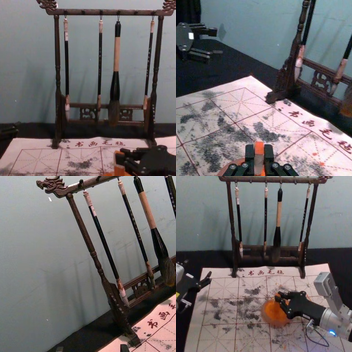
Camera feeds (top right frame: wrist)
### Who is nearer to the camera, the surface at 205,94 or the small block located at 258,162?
small block located at 258,162

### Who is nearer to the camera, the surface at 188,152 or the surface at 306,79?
surface at 188,152

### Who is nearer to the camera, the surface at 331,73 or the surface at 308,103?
surface at 331,73

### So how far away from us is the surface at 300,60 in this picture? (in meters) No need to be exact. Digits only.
0.35

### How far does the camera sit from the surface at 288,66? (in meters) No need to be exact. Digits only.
0.37

